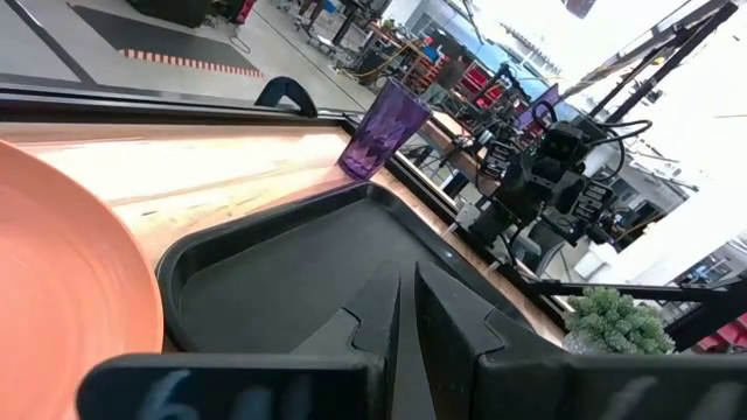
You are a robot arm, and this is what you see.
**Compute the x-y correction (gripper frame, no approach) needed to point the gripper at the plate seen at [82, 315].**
17.5 cm to the left, 6.9 cm down

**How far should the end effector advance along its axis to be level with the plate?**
8.0 cm

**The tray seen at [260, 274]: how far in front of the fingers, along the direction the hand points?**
18.6 cm

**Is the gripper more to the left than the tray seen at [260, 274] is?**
No

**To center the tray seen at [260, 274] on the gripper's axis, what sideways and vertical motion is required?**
10.9 cm to the left, 10.2 cm down

